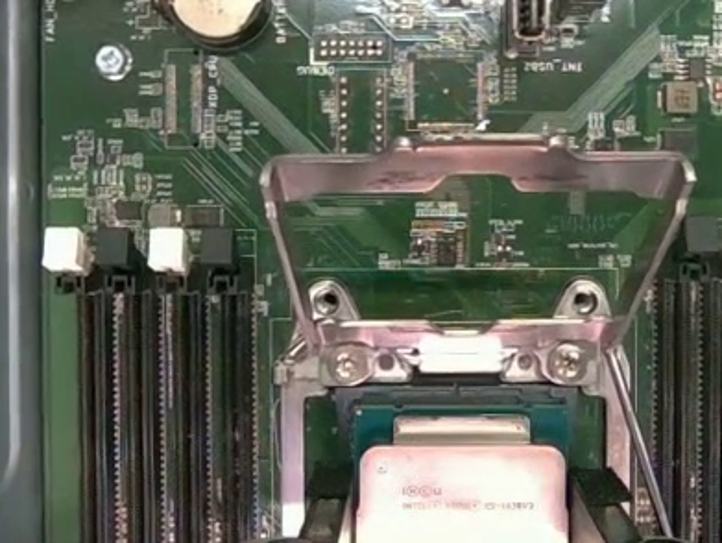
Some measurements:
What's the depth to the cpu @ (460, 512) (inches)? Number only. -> 5.8
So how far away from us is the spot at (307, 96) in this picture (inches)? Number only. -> 6.3
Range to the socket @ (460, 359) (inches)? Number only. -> 6.2
